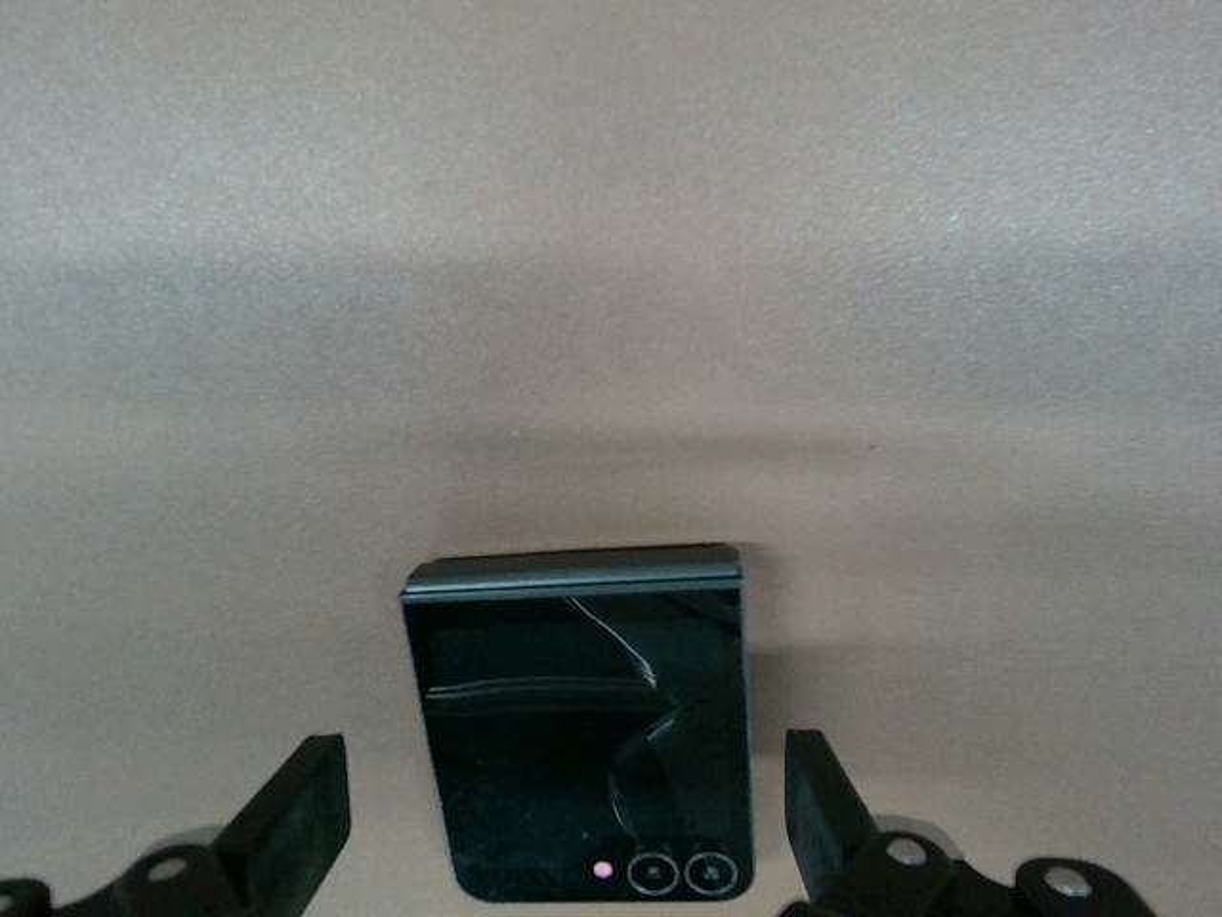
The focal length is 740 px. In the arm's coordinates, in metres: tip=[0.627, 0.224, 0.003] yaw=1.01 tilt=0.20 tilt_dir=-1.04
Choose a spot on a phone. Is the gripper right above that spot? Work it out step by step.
Phone: pixel (583, 673)
Spot straight below the gripper: (570, 746)
Gap right in the picture ≈ 0.004 m
Gap up in the picture ≈ 0.022 m
Picture right, in the arm's axes = (cos(yaw), sin(yaw)) = (cos(1.01), sin(1.01)) = (0.532, 0.847)
Picture up, in the arm's axes = (-sin(yaw), cos(yaw)) = (-0.847, 0.532)
Move = gap right × picture right + gap up × picture up = 0.004 × (0.532, 0.847) + 0.022 × (-0.847, 0.532) = (-0.017, 0.015) m
Goal = tip + move = (0.627, 0.224) + (-0.017, 0.015) = (0.610, 0.239) m
Length of the move = √((-0.017)² + 0.015²) = 0.023 m
Lined up (within 0.02 m)? 0.023 ≥ 0.02, so no
